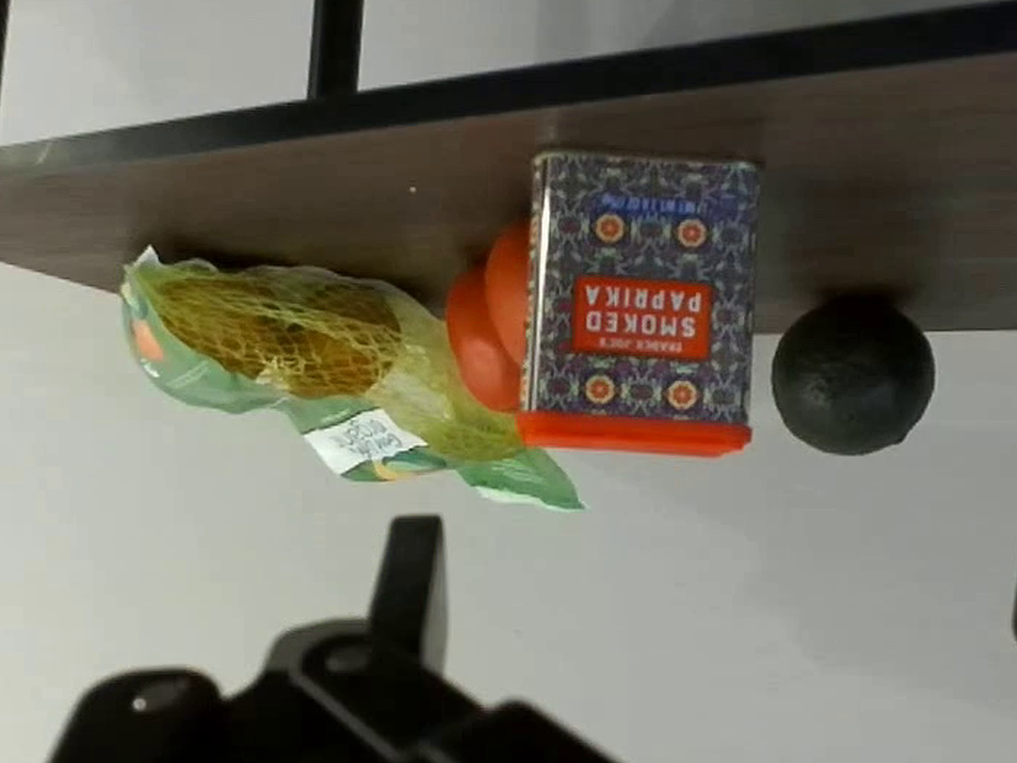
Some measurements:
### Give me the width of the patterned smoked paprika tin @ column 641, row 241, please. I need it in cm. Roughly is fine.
6 centimeters

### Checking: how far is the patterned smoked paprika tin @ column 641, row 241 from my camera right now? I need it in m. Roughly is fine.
0.29 meters

